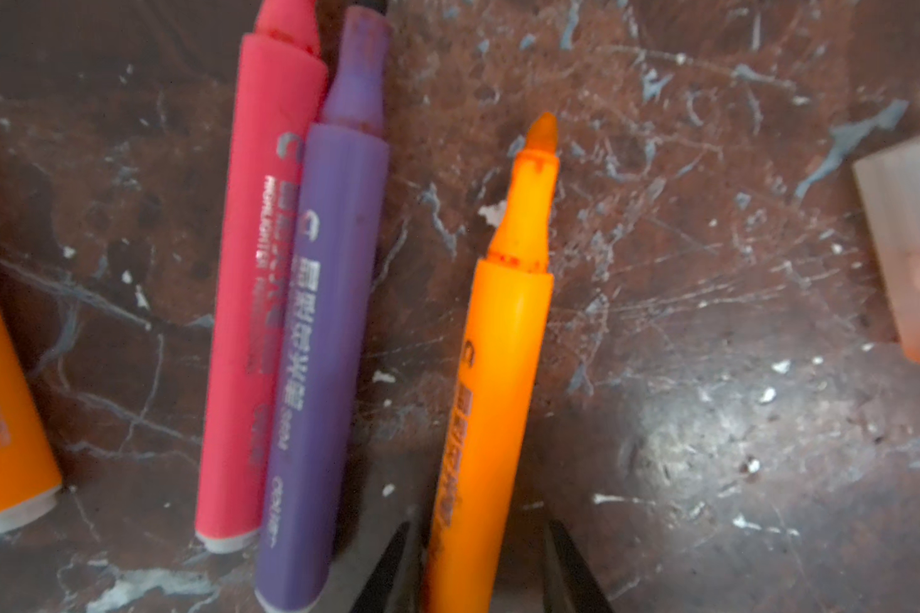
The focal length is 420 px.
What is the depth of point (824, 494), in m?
0.088
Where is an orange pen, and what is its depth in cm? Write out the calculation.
Pixel: (507, 349)
Edges: (455, 394), (529, 407)
Span in pixels = sqrt((529 - 455)^2 + (407 - 394)^2) = 75 px
Actual span: about 1.4 cm
Distance = focal length * actual span / span in pixels = 420 * 1.4 / 75 = 7.8 cm
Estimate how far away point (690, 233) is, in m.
0.083
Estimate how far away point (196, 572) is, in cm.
11.0
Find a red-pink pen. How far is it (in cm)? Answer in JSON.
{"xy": [265, 244], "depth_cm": 8.1}
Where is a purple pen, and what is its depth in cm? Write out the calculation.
Pixel: (330, 322)
Edges: (287, 310), (366, 320)
Span in pixels = sqrt((366 - 287)^2 + (320 - 310)^2) = 80 px
Actual span: about 1.5 cm
Distance = focal length * actual span / span in pixels = 420 * 1.5 / 80 = 7.9 cm
